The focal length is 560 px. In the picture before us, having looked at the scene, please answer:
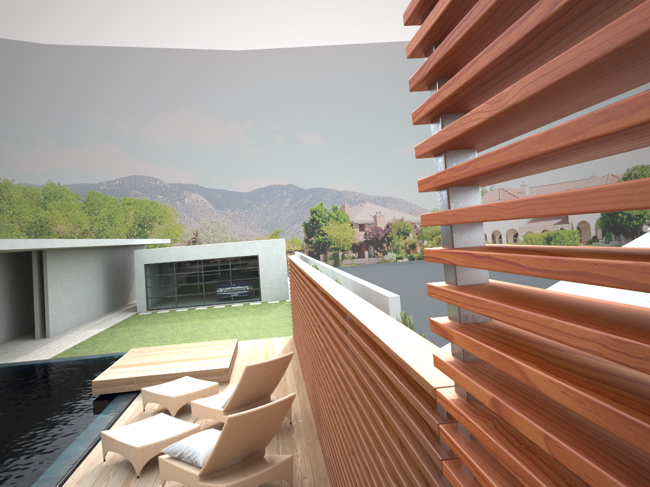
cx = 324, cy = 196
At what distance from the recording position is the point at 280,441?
5924mm

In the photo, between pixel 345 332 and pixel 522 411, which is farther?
pixel 345 332

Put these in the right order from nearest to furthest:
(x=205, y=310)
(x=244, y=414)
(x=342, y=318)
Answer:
(x=342, y=318) → (x=244, y=414) → (x=205, y=310)

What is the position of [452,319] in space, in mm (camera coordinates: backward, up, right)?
(-1315, -290, 300)

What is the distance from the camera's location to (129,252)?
100 ft

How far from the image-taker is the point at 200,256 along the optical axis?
25.5 metres

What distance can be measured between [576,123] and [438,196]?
2.23 feet

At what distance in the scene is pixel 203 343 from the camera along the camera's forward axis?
35.2 feet

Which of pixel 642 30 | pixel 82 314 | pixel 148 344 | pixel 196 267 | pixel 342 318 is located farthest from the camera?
pixel 196 267

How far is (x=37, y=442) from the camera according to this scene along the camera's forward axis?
6.48 meters

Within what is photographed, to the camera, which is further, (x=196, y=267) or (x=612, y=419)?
(x=196, y=267)

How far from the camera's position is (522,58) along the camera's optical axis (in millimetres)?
903

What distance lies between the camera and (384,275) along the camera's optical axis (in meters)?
41.1

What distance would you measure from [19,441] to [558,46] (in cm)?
760

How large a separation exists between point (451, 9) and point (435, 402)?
3.37ft

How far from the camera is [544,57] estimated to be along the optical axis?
906 millimetres

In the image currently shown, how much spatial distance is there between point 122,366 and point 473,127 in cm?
939

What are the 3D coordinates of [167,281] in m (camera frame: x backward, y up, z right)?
(-25.42, -3.84, -7.12)

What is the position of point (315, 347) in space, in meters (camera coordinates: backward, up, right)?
(-5.45, -1.46, -0.09)

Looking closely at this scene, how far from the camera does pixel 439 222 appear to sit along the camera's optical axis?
1.25m

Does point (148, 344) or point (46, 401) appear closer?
point (46, 401)

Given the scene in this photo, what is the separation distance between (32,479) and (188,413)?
204 cm

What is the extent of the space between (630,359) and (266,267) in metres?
25.5
